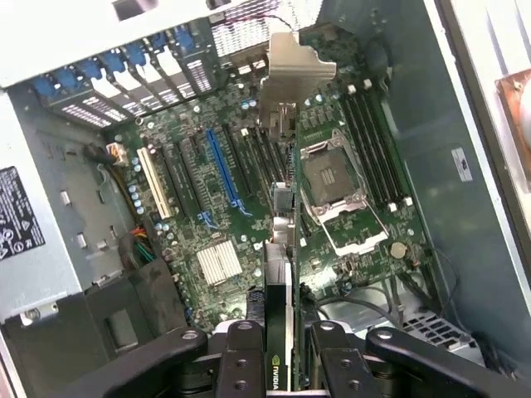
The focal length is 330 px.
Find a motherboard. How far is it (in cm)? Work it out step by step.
Position in the image: (202, 163)
Opposite edges: (147, 230), (390, 137)
Apparent span = √((390 - 147)² + (230 - 137)²) = 260 px
Actual span ≈ 31.2 cm
Depth = focal length × actual span / apparent span = 330 × 31.2 / 260 = 39.6 cm
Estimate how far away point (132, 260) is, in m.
0.324
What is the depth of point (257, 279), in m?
0.397
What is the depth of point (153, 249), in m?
0.369
